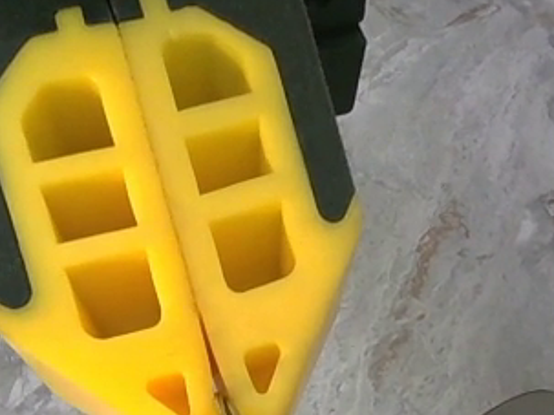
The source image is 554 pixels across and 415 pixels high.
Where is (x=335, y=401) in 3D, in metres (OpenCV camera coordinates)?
(0.025, 0.081, 0.292)

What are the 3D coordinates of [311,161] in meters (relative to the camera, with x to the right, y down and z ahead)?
(0.005, -0.006, 0.098)

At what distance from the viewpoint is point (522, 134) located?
16.37 inches

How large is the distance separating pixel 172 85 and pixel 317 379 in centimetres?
22.2

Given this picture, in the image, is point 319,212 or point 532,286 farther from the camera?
point 532,286

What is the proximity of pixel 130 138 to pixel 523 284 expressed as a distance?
0.922 ft

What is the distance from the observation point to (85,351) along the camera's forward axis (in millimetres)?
90

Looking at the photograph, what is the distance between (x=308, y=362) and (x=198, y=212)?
2.5cm

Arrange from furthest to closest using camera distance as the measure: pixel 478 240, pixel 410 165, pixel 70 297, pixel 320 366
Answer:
pixel 410 165 > pixel 478 240 > pixel 320 366 > pixel 70 297

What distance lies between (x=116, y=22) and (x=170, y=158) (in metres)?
0.02

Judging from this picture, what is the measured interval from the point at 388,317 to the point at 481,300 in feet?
0.15

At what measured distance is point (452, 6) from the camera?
20.47 inches

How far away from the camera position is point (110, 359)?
9.0cm

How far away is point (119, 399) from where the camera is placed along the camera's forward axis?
90mm

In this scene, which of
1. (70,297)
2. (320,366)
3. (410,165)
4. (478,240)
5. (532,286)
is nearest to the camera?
(70,297)

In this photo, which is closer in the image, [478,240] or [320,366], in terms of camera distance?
[320,366]

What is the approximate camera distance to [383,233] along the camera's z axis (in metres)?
0.36

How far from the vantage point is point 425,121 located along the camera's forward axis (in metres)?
0.43

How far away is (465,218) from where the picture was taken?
0.37 metres

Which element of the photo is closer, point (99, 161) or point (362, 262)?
point (99, 161)

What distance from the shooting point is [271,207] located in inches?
3.77

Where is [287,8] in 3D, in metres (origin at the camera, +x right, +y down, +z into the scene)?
(0.002, -0.027, 0.102)
